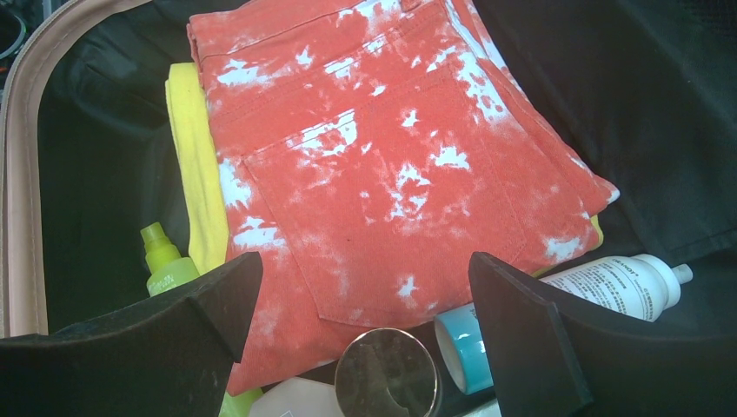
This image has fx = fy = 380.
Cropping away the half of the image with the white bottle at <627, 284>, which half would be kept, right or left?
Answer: Left
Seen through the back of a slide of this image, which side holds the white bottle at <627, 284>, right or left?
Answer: Left
